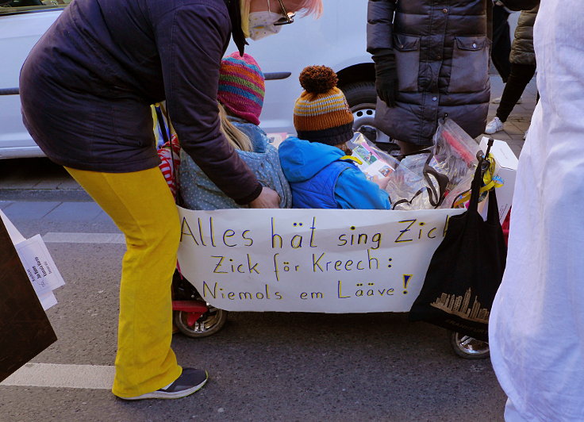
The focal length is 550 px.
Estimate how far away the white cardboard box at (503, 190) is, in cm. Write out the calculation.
Edges: (481, 137), (504, 220)
Actual span ≈ 32.9 cm
Span in the image = sqrt((504 - 481)^2 + (220 - 137)^2) = 86 px
Distance from the camera = focal length * actual span / span in the image = 550 * 32.9 / 86 = 210.4 cm
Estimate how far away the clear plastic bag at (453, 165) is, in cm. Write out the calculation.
Edges: (455, 122), (443, 207)
Actual span ≈ 35.4 cm
Span in the image = sqrt((455 - 443)^2 + (207 - 122)^2) = 86 px
Distance from the camera = focal length * actual span / span in the image = 550 * 35.4 / 86 = 226.4 cm
